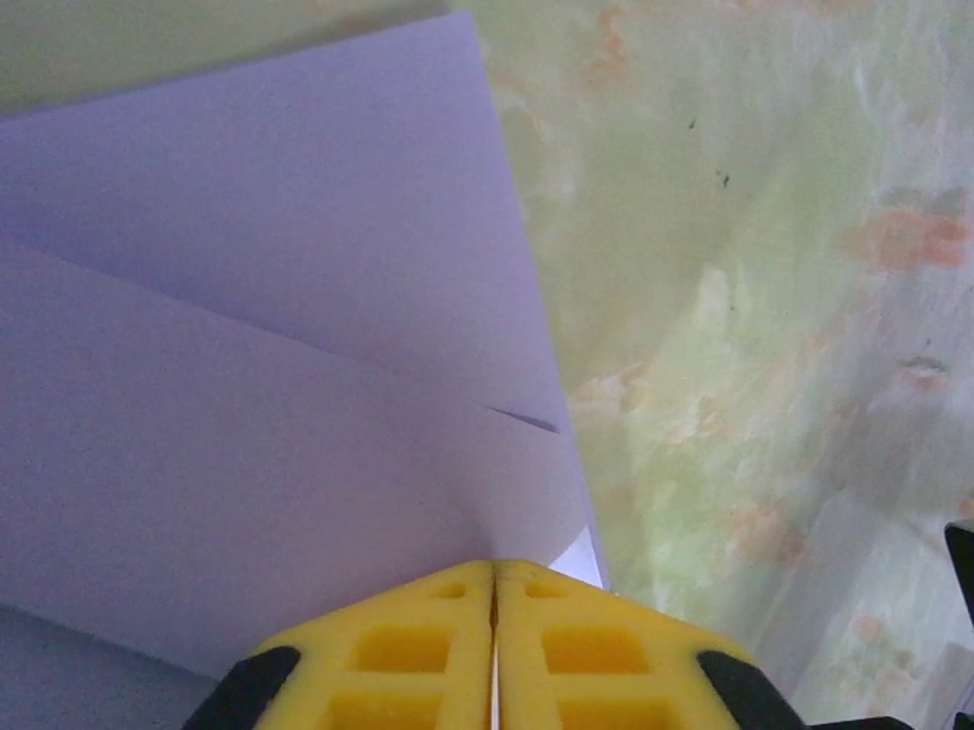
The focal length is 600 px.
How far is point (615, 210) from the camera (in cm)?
10.3
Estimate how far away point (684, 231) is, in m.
0.117
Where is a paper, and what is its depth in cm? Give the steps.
Pixel: (218, 482)
Endpoints: (196, 669), (307, 345)
Size in the image = √((307 − 196)² + (669 − 345)²) = 342 px
Real size ≈ 3.8 cm
Distance from the camera = focal length × real size ÷ size in the image = 600 × 3.8 ÷ 342 = 6.7 cm
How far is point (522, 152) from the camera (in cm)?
8.7
